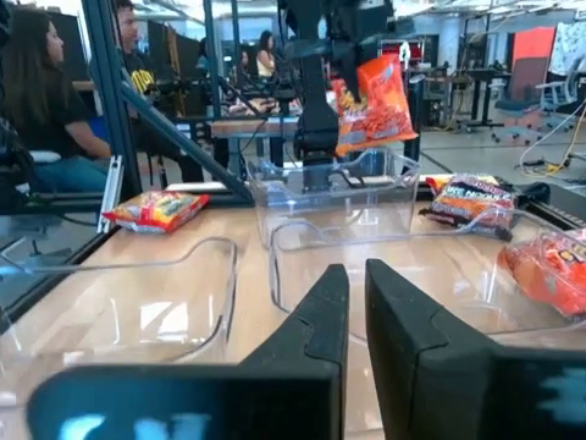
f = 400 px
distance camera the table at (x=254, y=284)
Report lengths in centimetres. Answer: About 49.8 cm from the camera.
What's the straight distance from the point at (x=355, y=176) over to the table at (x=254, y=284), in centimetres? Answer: Roughly 27.5 cm in a straight line.
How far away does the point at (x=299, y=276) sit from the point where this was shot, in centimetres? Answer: 50.9 cm.
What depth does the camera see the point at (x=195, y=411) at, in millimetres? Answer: 36 mm or so.
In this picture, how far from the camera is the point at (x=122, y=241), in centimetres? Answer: The depth is 64.9 cm.
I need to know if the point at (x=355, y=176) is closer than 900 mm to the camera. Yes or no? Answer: Yes.
